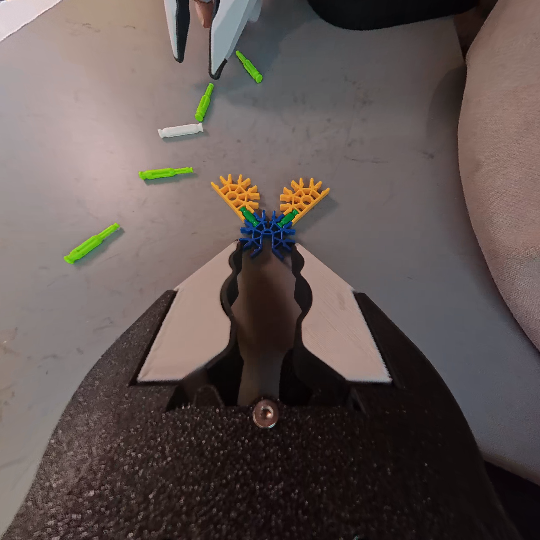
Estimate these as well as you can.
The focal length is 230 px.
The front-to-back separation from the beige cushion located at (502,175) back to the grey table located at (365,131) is 4.8 centimeters.
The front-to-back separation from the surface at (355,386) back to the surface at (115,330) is 7.6 centimeters.
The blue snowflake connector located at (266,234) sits 15.2 centimeters from the camera.
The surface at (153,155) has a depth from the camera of 17.3 centimeters.
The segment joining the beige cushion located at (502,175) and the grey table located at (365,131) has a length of 9.8 centimeters.
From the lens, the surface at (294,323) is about 14.3 centimeters away.
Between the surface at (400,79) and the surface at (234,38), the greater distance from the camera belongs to the surface at (400,79).
